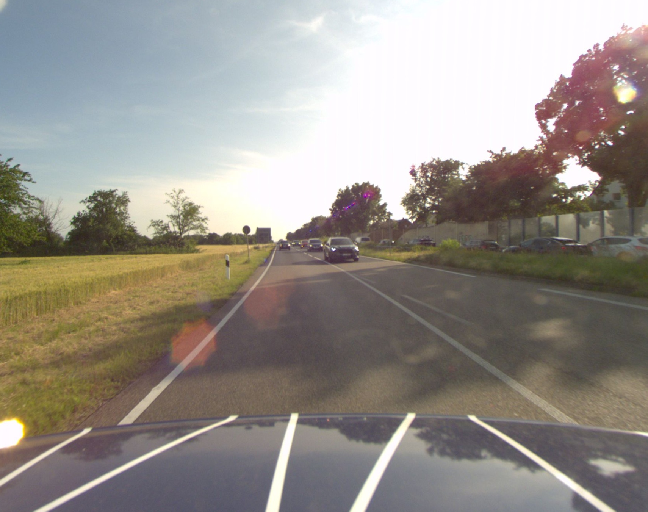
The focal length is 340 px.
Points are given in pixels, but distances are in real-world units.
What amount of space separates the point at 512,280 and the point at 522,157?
34.8m

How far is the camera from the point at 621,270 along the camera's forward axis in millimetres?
9289

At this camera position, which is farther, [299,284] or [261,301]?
[299,284]

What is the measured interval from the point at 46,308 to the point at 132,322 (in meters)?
3.14

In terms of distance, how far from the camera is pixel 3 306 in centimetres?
698

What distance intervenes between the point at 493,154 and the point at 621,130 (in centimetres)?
1832

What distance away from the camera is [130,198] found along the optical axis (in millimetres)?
40596

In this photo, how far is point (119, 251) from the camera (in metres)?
36.3

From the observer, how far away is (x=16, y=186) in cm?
2205

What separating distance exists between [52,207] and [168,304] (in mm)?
38440

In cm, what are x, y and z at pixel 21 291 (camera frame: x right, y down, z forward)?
(-819, 97, 867)

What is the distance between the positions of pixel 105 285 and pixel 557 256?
47.6 ft

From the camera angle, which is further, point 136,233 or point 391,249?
point 136,233

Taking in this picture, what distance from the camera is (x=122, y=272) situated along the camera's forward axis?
559 inches

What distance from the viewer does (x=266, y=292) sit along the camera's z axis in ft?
35.9

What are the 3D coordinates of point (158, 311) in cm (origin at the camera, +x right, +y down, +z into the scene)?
(-409, 136, 822)

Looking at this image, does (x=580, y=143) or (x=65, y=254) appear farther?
(x=65, y=254)

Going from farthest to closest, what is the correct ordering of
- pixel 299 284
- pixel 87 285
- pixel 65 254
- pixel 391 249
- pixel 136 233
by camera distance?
pixel 136 233 > pixel 65 254 > pixel 391 249 > pixel 299 284 > pixel 87 285

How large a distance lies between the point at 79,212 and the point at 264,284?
36.9 m

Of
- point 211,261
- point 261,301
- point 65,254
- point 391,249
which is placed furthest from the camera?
point 65,254

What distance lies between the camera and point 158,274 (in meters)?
15.5

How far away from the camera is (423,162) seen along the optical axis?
207 feet

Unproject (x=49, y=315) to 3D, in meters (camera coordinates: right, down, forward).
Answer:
(-7.05, 1.51, 8.31)
